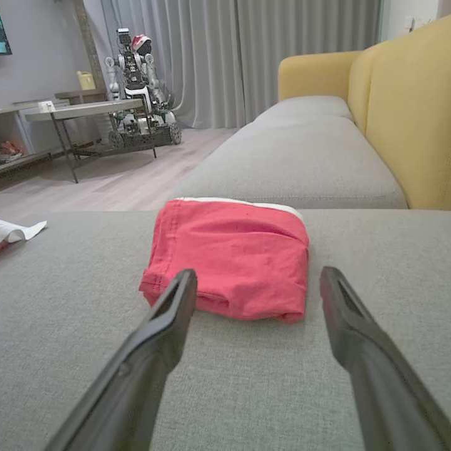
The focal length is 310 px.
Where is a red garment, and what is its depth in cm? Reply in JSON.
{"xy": [237, 240], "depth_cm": 29.8}
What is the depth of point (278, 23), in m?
3.214
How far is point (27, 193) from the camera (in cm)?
203.7
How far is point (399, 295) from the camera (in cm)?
28.3
